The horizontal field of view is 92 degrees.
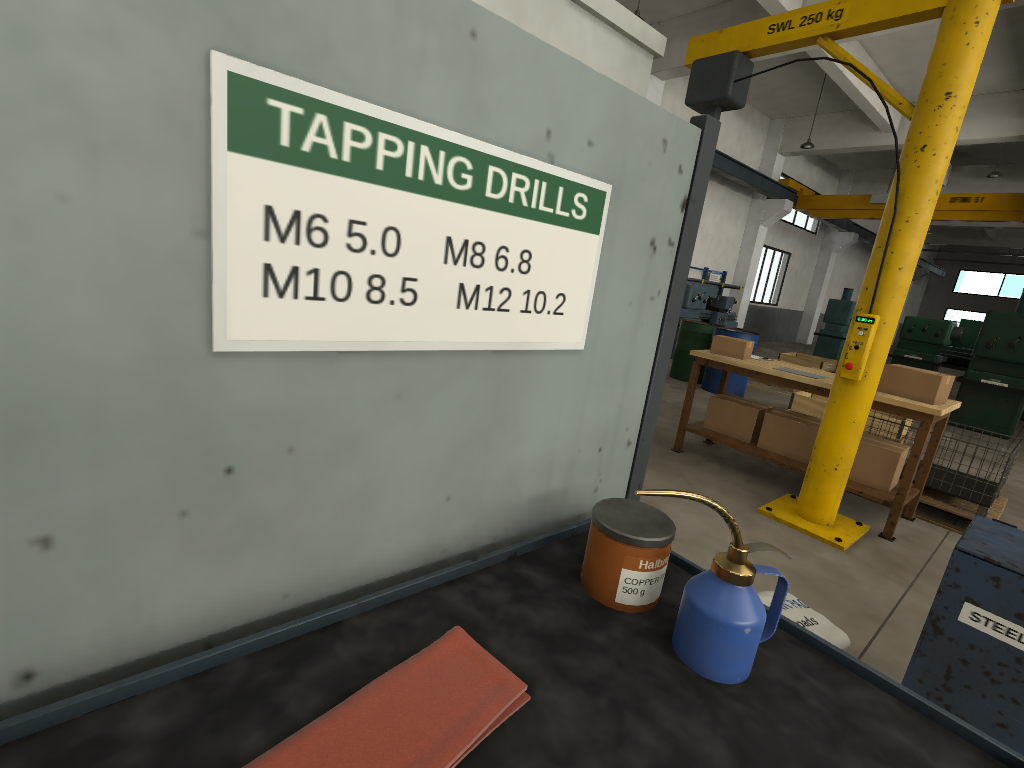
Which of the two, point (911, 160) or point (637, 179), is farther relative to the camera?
point (911, 160)

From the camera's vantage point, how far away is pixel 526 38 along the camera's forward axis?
49.5 cm

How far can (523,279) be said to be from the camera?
1.870 ft

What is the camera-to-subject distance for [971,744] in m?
0.450

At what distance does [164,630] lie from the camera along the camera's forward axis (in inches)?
16.69

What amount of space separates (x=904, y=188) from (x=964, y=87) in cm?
50.1

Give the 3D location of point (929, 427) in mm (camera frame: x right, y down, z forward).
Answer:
(2436, 254, 2877)

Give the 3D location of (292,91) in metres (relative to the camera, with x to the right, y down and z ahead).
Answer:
(-0.167, -0.222, 0.375)

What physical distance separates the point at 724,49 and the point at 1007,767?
408.2cm

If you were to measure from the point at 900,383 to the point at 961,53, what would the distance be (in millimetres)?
1760

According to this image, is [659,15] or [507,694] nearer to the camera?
[507,694]

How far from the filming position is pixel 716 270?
1329.6cm

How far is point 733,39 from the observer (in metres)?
3.332

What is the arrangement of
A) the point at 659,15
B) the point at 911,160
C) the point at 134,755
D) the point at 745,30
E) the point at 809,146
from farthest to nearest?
1. the point at 809,146
2. the point at 659,15
3. the point at 745,30
4. the point at 911,160
5. the point at 134,755

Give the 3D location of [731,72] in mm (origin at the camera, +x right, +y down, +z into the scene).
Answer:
(1463, -2077, 3287)

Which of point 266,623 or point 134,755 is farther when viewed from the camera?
point 266,623

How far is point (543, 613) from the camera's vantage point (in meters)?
0.542

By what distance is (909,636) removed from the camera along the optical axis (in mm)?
2147

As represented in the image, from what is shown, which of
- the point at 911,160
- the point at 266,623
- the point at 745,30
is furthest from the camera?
the point at 745,30

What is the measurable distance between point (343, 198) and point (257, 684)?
1.354 ft

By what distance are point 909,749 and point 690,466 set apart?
3574mm

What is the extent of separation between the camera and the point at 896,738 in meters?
0.445

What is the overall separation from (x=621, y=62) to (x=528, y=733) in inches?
154.10
